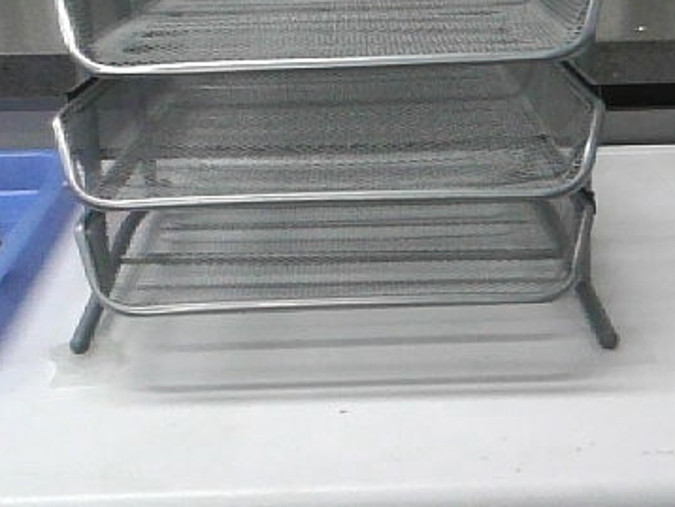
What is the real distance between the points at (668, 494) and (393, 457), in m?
0.12
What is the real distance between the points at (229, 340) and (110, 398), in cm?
8.0
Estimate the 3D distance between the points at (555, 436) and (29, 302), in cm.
32.9
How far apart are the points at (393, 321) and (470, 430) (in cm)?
11.8
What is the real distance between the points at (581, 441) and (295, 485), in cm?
13.1
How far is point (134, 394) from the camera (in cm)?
46.5
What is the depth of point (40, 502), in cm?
38.9
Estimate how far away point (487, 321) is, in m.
0.53
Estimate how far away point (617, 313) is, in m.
0.54
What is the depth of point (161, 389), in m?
0.47
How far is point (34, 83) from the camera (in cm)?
79.6
